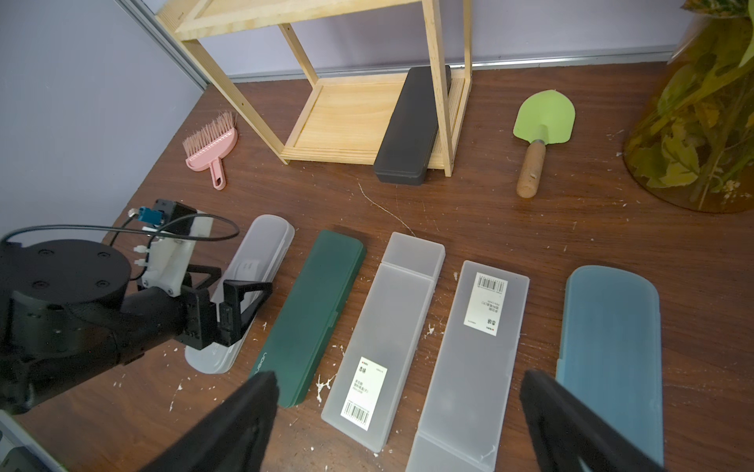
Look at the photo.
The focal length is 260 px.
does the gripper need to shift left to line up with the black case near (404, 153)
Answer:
No.
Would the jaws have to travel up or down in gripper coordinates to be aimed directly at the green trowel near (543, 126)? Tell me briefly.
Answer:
Move up.
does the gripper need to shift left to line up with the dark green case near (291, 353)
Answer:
Yes.
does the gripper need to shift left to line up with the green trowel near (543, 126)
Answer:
No.
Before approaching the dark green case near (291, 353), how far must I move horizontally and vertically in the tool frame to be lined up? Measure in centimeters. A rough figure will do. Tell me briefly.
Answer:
Shift 12 cm left and 17 cm down.
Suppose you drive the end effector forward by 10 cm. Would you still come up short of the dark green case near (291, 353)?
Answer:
Yes.
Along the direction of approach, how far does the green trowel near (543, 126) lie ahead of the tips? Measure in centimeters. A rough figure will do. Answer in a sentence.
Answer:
In the gripper's forward direction, the gap from the tips to the green trowel near (543, 126) measures 34 cm.
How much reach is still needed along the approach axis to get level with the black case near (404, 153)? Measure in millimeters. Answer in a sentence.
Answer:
Moving straight along its axis, the tool tip reaches the level of the black case near (404, 153) after 320 mm.
